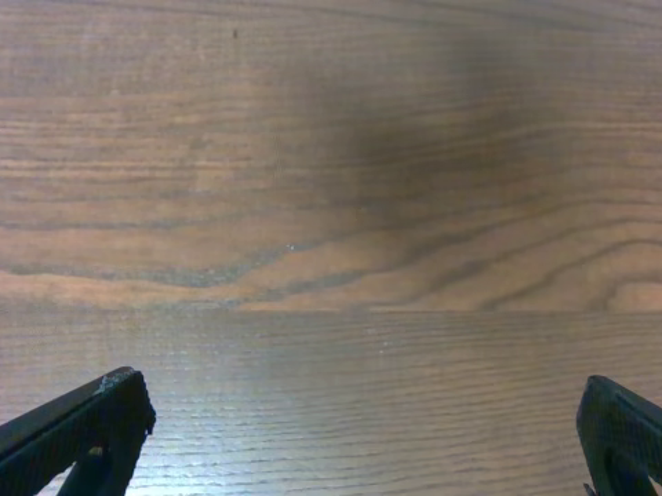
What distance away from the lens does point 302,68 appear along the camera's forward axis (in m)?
0.290

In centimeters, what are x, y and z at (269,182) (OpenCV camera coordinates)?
(-3.7, -4.0, 27.5)

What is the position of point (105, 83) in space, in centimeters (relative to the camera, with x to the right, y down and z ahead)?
(-14.0, -10.3, 28.5)

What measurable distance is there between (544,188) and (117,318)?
268 millimetres

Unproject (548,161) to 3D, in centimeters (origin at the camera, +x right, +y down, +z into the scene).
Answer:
(14.0, -5.6, 28.0)

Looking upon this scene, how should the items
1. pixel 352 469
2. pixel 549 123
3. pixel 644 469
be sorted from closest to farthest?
pixel 644 469, pixel 352 469, pixel 549 123

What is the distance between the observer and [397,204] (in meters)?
0.273

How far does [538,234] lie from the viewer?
0.888 feet

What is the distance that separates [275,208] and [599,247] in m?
0.203

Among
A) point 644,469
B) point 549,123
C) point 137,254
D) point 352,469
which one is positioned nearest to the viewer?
point 644,469

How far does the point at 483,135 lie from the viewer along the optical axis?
0.283 metres

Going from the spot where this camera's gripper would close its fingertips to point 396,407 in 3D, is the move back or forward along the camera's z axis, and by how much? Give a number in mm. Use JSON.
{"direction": "forward", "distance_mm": 156}

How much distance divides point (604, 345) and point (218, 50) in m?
0.303

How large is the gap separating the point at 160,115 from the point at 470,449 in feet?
0.889

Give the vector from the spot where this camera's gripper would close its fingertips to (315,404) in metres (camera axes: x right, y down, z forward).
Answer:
(-0.014, 0.053, 0.155)

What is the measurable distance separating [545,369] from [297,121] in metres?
0.213

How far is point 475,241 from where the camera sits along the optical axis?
0.883 ft

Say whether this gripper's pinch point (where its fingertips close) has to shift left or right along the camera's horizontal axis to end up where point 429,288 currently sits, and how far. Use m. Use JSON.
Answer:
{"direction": "right", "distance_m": 0.053}

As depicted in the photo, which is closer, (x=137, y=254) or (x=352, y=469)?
(x=352, y=469)

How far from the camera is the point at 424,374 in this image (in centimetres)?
25.4

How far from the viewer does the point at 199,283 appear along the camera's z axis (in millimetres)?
262

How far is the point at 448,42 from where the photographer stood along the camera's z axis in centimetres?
29.5

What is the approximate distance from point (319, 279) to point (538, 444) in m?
0.157

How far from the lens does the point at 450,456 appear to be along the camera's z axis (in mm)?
246

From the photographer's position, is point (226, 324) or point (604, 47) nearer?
point (226, 324)

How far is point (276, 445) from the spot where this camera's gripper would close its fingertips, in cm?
17.2

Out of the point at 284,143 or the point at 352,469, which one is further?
the point at 284,143
